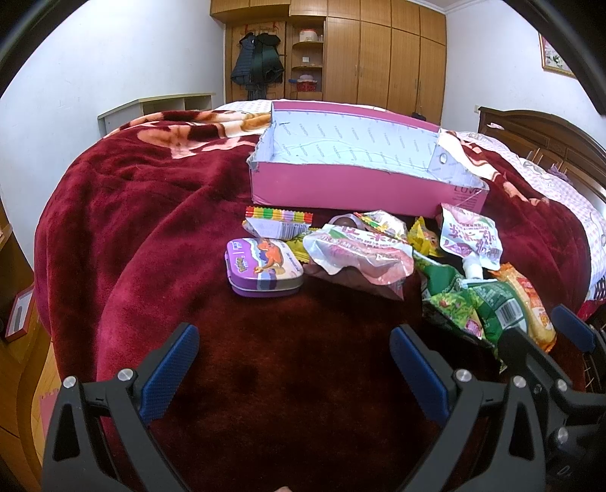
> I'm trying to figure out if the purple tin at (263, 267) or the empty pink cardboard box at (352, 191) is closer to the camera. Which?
Going with the purple tin.
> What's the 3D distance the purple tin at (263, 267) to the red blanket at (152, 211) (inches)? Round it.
Somewhere around 6 inches.
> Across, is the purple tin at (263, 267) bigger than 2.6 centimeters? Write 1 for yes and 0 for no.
1
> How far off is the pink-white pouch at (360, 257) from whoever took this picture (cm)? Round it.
Maybe 13 centimeters.
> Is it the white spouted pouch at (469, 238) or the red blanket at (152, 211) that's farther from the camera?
The red blanket.
